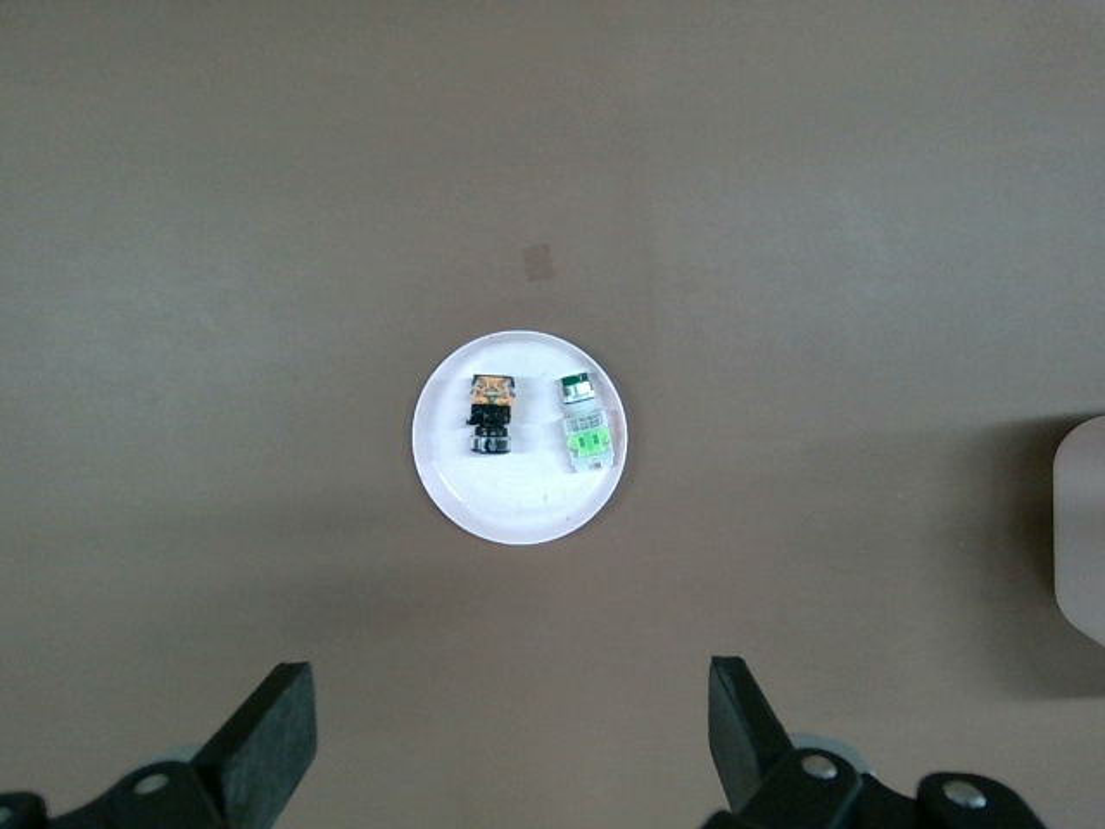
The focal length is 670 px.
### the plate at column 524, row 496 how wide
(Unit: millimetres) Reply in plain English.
The real-world width of the plate at column 524, row 496 is close to 185 mm.

